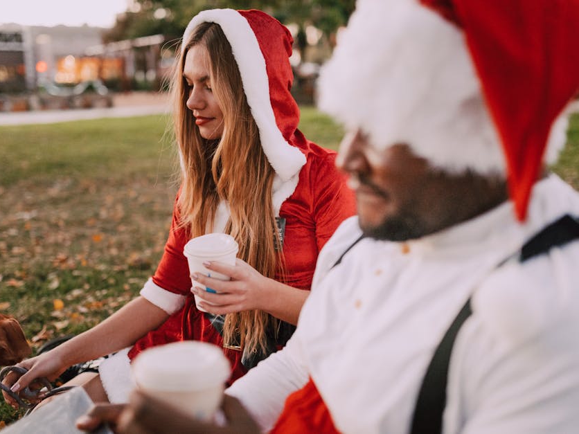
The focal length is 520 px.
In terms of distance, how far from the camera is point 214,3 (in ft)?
74.9

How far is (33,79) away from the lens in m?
49.7

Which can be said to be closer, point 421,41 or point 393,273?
point 421,41

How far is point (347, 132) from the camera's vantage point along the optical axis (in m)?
1.29

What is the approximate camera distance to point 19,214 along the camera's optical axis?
8001 mm

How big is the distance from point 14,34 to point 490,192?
209ft

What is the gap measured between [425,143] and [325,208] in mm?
1291

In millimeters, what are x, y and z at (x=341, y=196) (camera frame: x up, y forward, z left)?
(91, 2384, -235)

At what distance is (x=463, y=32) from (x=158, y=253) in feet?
18.8

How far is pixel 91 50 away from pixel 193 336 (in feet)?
197

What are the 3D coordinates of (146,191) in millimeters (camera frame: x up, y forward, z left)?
(471, 9677, 2628)

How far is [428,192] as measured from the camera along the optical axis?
116 centimetres

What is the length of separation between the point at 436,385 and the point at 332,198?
134cm

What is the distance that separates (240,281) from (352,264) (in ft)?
1.88

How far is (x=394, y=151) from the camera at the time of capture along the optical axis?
1.17 m

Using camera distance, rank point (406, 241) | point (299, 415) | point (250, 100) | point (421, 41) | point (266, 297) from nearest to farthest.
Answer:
1. point (421, 41)
2. point (406, 241)
3. point (299, 415)
4. point (266, 297)
5. point (250, 100)

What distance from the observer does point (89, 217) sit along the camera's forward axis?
7.95 m

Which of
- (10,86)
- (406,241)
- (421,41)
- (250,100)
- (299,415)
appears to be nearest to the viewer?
(421,41)

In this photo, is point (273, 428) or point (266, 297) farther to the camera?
point (266, 297)

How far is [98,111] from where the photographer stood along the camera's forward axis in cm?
2593

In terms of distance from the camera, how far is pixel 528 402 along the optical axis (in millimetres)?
1012

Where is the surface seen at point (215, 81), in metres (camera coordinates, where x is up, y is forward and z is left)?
(0.63, 2.42, 0.34)
